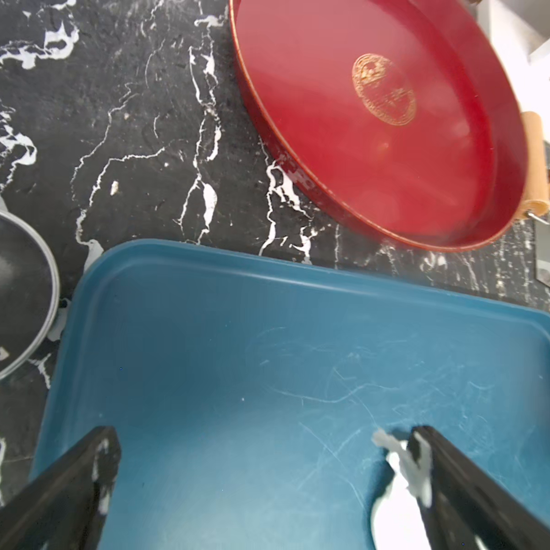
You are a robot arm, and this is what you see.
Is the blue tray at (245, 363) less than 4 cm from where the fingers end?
No.
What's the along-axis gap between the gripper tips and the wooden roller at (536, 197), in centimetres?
About 21.2 cm.
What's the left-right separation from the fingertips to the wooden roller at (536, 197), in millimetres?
Right: 245 mm.
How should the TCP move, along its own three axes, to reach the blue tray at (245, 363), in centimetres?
Left: 1.1 cm / down: 3.5 cm / forward: 6.9 cm.
